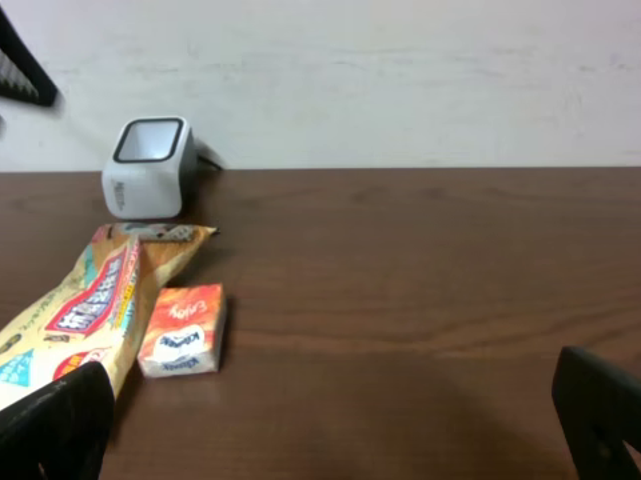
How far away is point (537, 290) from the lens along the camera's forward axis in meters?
0.37

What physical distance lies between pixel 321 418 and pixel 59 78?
1.852 feet

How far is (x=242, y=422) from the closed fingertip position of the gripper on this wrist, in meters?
0.20

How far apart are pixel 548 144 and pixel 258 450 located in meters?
0.53

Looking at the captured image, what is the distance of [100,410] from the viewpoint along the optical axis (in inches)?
3.53

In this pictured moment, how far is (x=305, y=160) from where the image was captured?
60.8cm

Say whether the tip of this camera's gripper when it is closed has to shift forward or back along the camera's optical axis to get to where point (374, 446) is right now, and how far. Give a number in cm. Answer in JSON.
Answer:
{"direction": "forward", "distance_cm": 15.8}

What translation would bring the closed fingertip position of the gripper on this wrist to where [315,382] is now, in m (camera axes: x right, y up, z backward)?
(-0.004, -0.062, -0.200)

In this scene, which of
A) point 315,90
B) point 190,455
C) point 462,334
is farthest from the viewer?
point 315,90

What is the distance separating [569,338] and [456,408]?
115mm

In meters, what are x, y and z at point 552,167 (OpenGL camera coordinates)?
(0.317, 0.100, -0.587)

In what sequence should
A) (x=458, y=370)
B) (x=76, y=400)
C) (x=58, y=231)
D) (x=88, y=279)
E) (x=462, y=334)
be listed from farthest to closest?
(x=58, y=231) > (x=88, y=279) > (x=462, y=334) > (x=458, y=370) > (x=76, y=400)

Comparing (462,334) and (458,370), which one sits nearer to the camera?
(458,370)

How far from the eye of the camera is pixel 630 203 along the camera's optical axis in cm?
49.0

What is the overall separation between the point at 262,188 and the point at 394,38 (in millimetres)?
245

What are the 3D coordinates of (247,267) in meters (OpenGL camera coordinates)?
(-0.069, -0.026, -0.414)

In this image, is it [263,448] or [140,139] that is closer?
[263,448]

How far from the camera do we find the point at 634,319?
0.33 metres

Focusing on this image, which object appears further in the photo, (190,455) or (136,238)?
(136,238)

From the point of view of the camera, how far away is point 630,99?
0.54 m

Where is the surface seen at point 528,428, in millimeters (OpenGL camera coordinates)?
(124, -113, -258)

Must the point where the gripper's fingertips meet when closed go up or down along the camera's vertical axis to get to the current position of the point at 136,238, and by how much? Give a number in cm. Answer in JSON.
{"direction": "up", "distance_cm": 3.6}

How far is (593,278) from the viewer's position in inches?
14.87

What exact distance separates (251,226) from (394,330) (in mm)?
215

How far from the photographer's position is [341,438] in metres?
0.26

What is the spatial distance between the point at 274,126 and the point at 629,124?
463 mm

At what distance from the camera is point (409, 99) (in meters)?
0.56
